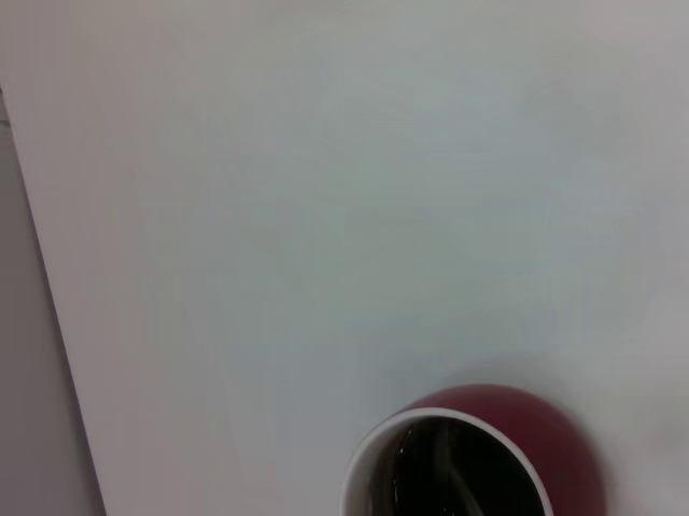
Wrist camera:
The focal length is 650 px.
How much extra depth does pixel (95, 256) have over the red cup at (560, 441) (cm)? Digits only. 16.5
If you measured from the camera, how much farther would pixel (325, 56) be than pixel (443, 296) (cm)? Digits only. 5.7
How much distance lies between pixel (95, 256) and the red cup at (560, 441), point to point (cm)? Digits only. 32.3
Which is further into the scene, pixel (349, 172) or pixel (80, 158)? pixel (80, 158)
Estimate the distance between the camera and pixel (645, 146). I need it in cm. Digits only. 29.0
How far is it from pixel (349, 172) over to pixel (80, 158) (cm)? Digits only. 22.5
